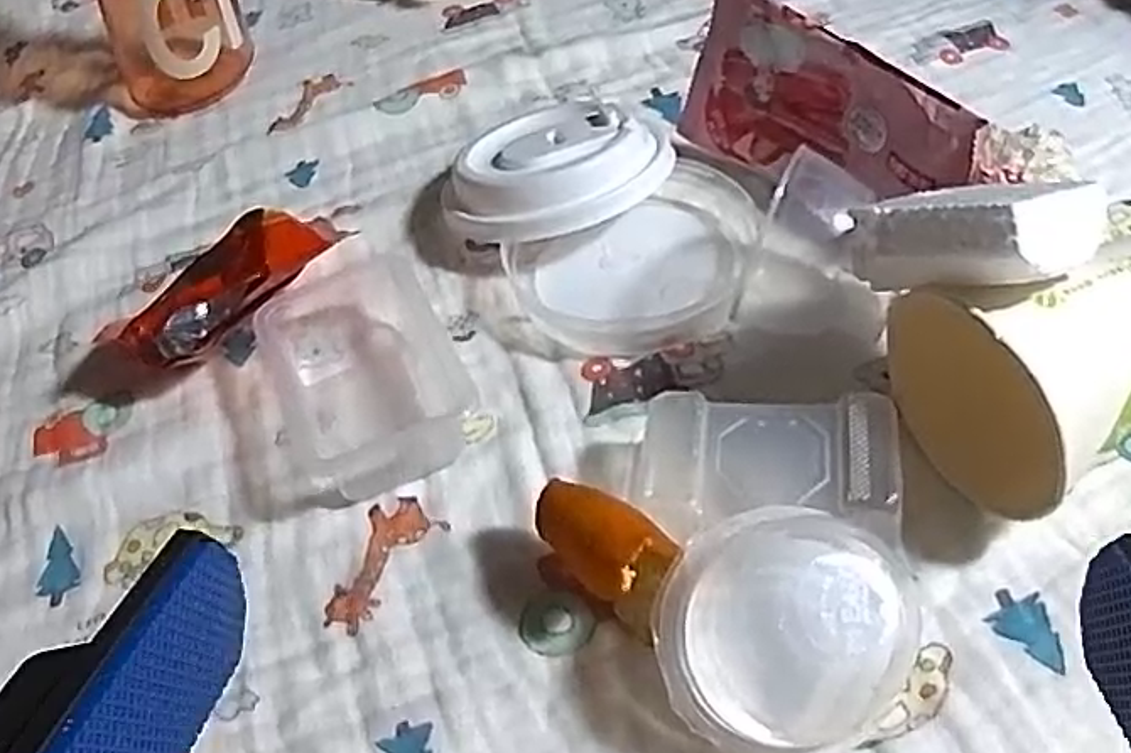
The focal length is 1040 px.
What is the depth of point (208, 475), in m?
0.32
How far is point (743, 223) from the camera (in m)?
0.40
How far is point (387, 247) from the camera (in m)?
0.41
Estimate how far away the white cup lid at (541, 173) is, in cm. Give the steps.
Physical size ≈ 9.1 cm
Edges: (442, 202), (668, 138)
Size in the image = √((668 - 442)² + (202 - 138)²) = 235 px
Distance from the camera = focal length · physical size / size in the image = 1040 · 9.1 / 235 = 40.3 cm
